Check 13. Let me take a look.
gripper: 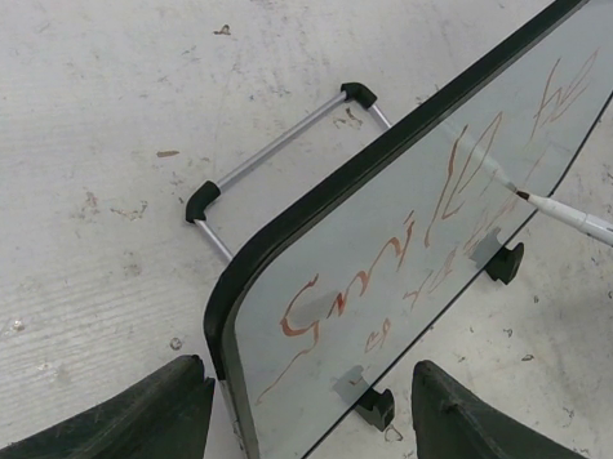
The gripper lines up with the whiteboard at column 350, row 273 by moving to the right.
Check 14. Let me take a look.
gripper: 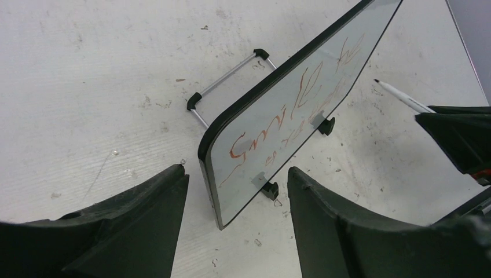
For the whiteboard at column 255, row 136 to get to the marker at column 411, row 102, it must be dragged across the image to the right.
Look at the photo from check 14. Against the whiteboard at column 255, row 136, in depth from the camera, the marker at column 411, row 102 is farther.
